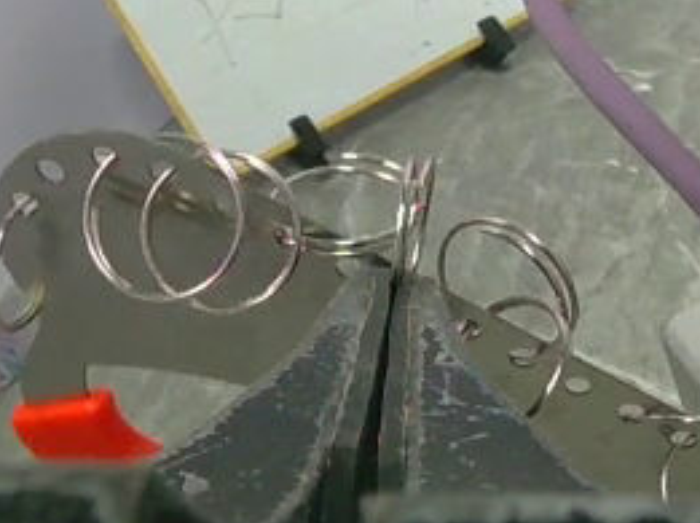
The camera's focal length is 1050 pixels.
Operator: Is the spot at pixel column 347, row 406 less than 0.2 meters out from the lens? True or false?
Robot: true
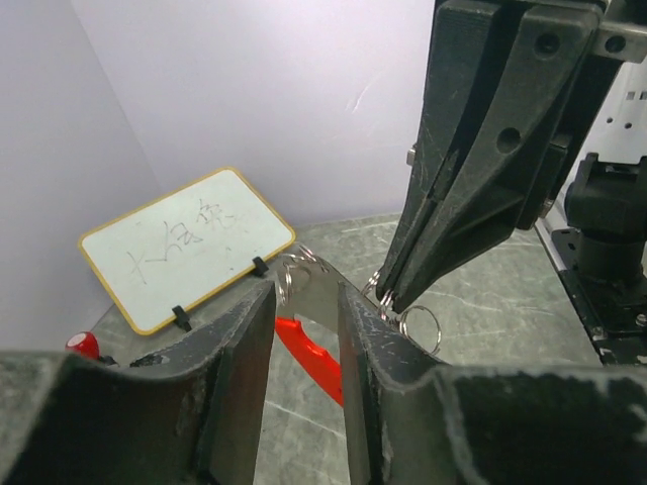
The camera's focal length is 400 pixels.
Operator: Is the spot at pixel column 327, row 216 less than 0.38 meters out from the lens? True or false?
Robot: false
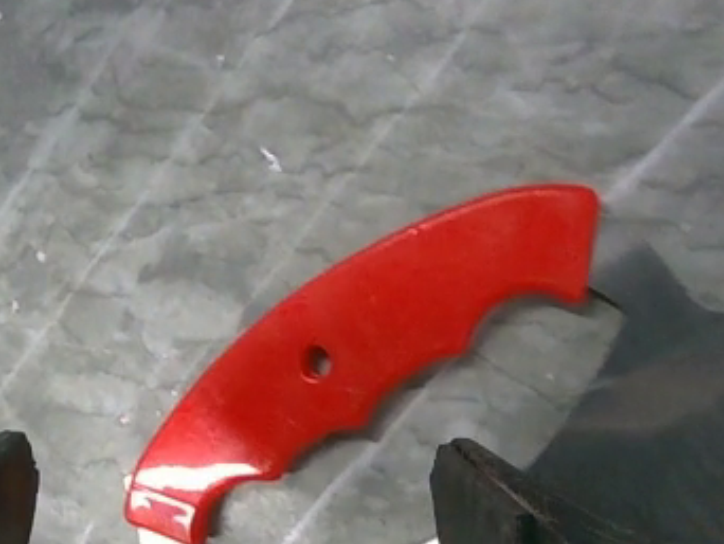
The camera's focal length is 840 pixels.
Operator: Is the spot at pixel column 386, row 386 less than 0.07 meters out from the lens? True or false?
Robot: false
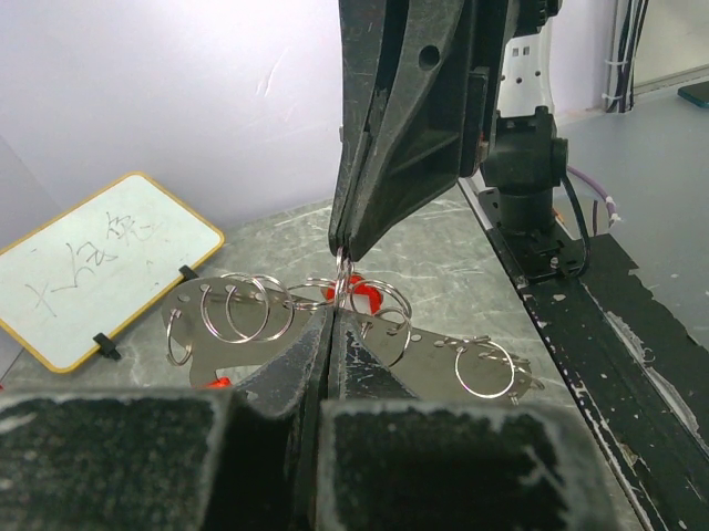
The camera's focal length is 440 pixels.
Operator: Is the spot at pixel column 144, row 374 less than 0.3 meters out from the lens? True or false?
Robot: false
